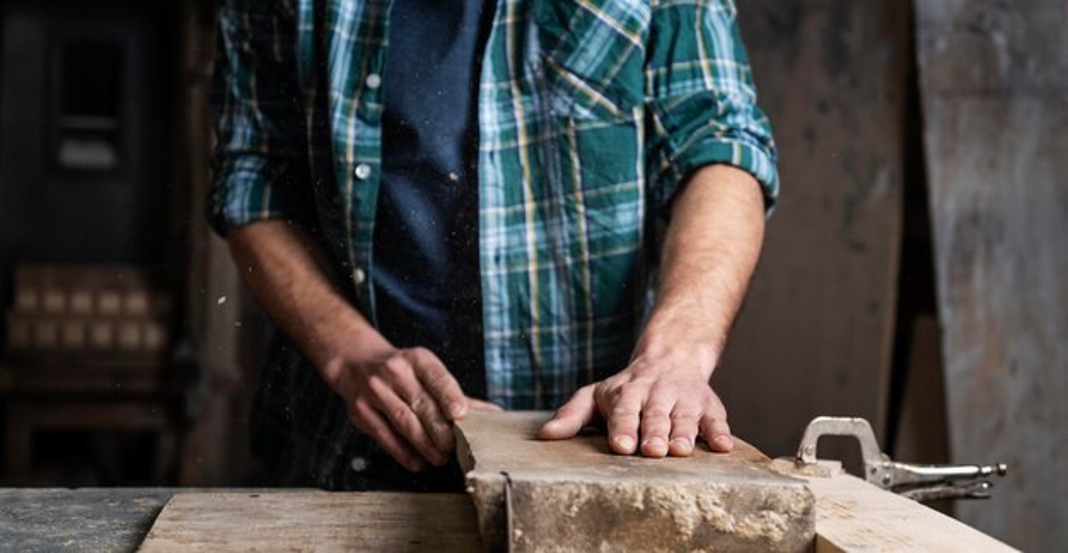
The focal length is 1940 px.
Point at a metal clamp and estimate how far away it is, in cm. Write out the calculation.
Location: (901, 471)
Endpoints: (804, 436), (988, 492)
Size in the image = sqrt((988 - 804)**2 + (492 - 436)**2) = 192 px
Physical size ~ 17.0 cm
Depth = focal length * physical size / size in the image = 1940 * 17.0 / 192 = 171.8 cm
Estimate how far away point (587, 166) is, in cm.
204.7
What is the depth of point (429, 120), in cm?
205.1
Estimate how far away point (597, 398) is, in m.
1.67
